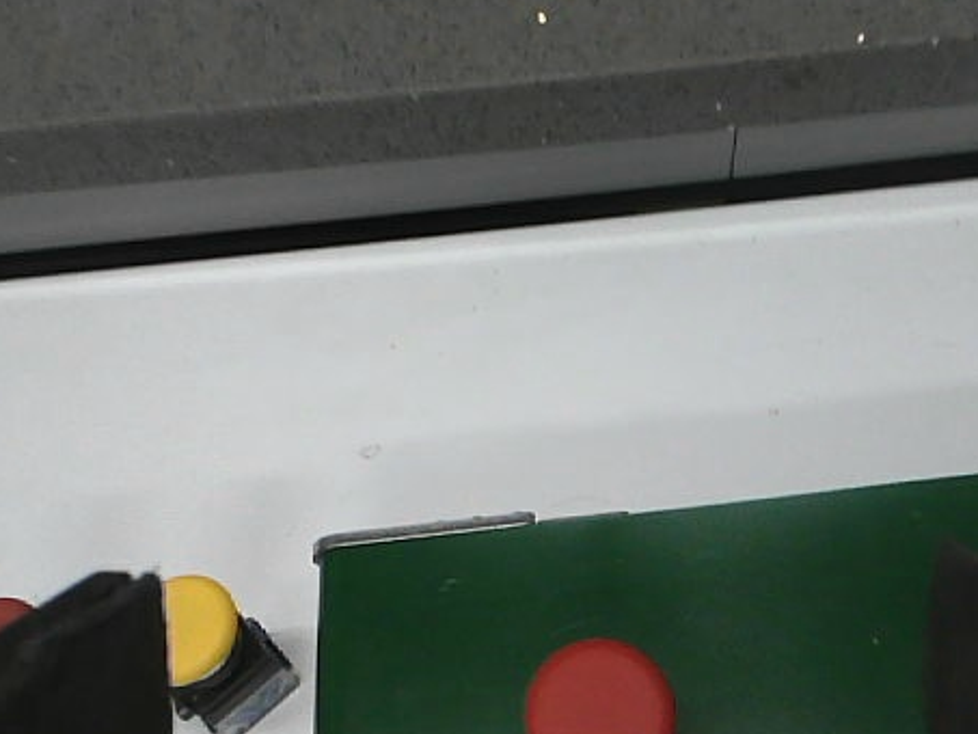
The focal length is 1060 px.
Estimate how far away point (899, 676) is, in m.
0.333
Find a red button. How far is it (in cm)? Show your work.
Position in the image: (601, 707)
Endpoints: (525, 717), (674, 717)
Size in the image = 674 − 525 = 149 px
Actual size ≈ 4.1 cm
Distance from the camera = focal length × actual size / size in the image = 1060 × 4.1 / 149 = 29.2 cm
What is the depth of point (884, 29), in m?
0.441
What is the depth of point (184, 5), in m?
0.484
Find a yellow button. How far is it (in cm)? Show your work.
Position in the image: (204, 620)
Endpoints: (199, 576), (206, 675)
Size in the image = √((206 − 199)² + (675 − 576)²) = 99 px
Actual size ≈ 3.4 cm
Distance from the camera = focal length × actual size / size in the image = 1060 × 3.4 / 99 = 36.4 cm
